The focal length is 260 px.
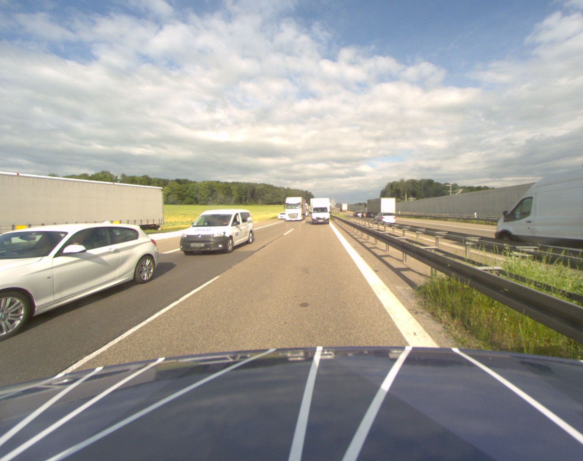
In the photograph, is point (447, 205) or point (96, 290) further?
point (447, 205)

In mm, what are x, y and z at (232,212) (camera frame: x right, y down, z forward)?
(-2600, -854, 12396)

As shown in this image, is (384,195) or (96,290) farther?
(384,195)

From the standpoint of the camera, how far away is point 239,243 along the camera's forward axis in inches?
465

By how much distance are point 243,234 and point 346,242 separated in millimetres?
5165

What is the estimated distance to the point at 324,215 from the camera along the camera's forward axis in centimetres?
2970

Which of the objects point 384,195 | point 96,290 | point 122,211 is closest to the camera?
point 96,290

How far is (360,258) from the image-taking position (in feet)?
29.2

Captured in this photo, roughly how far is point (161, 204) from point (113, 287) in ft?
66.2

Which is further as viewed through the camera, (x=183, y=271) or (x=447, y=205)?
(x=447, y=205)

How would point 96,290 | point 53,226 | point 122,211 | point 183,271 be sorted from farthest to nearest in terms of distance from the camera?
point 122,211 > point 53,226 > point 183,271 > point 96,290

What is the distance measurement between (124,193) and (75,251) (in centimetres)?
1806

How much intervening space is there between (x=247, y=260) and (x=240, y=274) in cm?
201

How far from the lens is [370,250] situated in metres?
10.6

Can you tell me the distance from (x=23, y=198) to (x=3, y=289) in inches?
637

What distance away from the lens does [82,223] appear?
60.8ft

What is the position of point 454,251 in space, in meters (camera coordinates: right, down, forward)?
(6.37, 0.84, 9.66)

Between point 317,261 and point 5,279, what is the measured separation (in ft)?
22.2

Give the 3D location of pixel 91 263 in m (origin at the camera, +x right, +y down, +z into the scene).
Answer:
(-3.46, 0.57, 5.13)

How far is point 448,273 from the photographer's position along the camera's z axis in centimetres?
375

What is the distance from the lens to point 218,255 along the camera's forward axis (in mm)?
11013

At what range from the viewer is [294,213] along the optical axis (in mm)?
42441

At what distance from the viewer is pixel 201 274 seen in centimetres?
777
